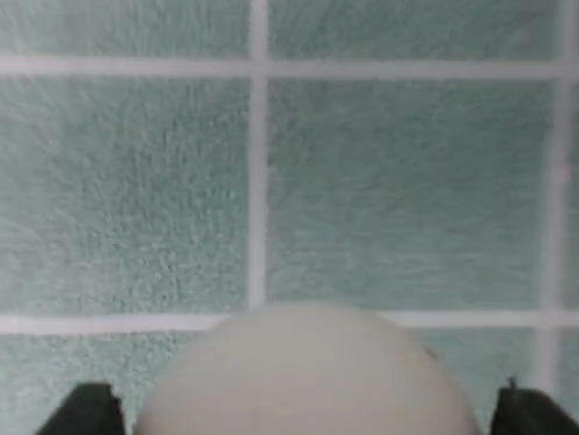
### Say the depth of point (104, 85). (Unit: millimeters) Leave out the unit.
165

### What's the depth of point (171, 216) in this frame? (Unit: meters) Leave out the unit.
0.170

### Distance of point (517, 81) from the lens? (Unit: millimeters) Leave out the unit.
171

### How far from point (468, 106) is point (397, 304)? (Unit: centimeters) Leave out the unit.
3.5

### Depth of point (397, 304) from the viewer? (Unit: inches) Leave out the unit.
6.9

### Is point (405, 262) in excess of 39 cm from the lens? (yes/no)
no

